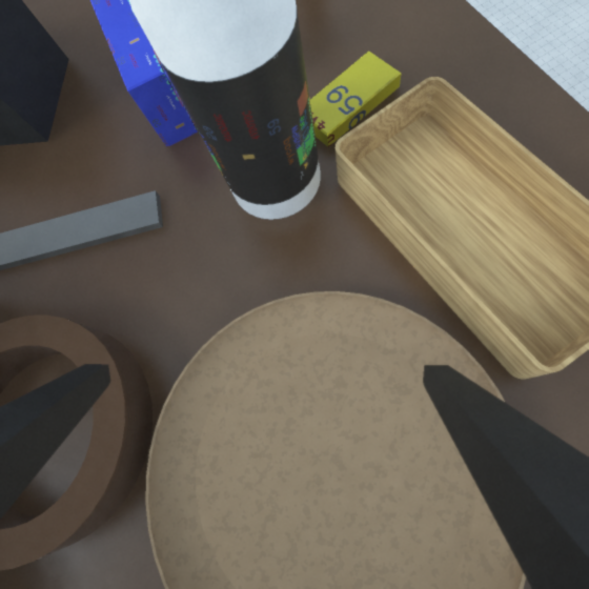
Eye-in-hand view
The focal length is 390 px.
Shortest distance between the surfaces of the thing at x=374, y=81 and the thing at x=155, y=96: 6 cm
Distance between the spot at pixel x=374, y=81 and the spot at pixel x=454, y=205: 8 cm
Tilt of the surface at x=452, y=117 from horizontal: 90°
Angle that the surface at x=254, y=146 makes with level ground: 90°
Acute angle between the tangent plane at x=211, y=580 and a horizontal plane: 22°
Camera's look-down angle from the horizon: 71°
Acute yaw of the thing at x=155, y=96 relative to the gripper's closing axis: 65°
